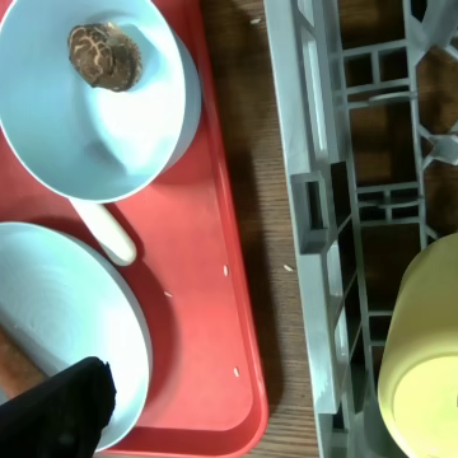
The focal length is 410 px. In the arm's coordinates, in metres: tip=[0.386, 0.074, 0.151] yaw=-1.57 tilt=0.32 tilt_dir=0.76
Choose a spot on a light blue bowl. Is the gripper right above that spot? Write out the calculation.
Light blue bowl: at (51, 290)
Spot straight below the gripper: (319, 291)
Gap right in the picture ≈ -0.217 m
Gap up in the picture ≈ -0.054 m
Picture right, in the arm's axes = (cos(yaw), sin(yaw)) = (cos(-1.57), sin(-1.57)) = (0.001, -1.000)
Picture up, in the arm's axes = (-sin(yaw), cos(yaw)) = (1.000, 0.001)
Move = gap right × picture right + gap up × picture up = -0.217 × (0.001, -1.000) + (-0.054) × (1.000, 0.001) = (-0.054, 0.217) m
Goal = tip + move = (0.386, 0.074) + (-0.054, 0.217) = (0.332, 0.291) m
Distance to move = √((-0.054)² + 0.217²) = 0.224 m
Lined up (within 0.02 m)? 0.224 ≥ 0.02, so no
